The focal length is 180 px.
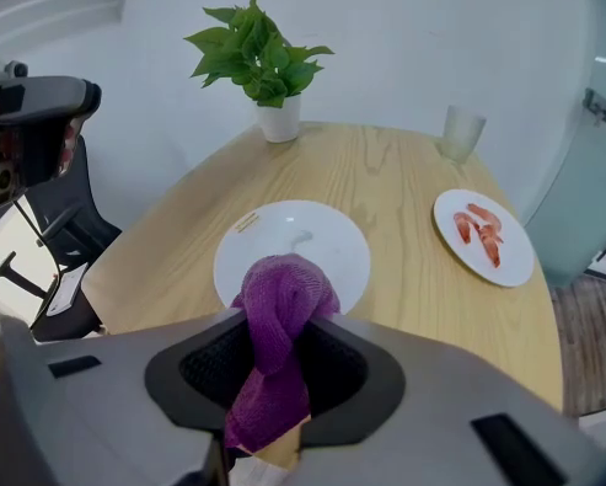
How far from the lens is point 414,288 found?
6.50 inches

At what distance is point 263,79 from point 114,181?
5.102 feet

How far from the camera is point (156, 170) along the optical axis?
44.37 inches

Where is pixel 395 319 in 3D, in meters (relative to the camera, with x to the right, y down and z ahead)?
(0.079, 0.066, 0.150)

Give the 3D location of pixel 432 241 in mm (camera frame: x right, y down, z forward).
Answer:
(148, 1, 195)

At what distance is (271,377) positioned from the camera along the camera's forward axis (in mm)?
94

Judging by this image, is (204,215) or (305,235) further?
(204,215)

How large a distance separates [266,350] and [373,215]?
193mm

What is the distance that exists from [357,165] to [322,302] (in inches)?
10.59

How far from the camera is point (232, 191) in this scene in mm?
275

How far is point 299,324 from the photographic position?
0.297 ft

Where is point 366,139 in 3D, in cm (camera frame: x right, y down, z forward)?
(14.7, -22.5, 36.8)

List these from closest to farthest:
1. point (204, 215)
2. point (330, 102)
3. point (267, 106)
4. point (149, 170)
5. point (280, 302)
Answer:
point (280, 302)
point (204, 215)
point (267, 106)
point (330, 102)
point (149, 170)

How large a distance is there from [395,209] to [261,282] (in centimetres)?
20.7

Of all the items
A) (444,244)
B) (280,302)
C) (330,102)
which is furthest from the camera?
(330,102)

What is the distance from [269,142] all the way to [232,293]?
360 mm

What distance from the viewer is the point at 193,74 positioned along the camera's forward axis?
0.209 metres

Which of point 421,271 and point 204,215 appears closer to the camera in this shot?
point 421,271

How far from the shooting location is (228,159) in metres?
0.349

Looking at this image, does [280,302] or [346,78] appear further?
[346,78]

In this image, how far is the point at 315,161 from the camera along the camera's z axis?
314 millimetres

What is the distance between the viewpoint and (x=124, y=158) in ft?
3.019

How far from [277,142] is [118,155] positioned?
4.718 feet
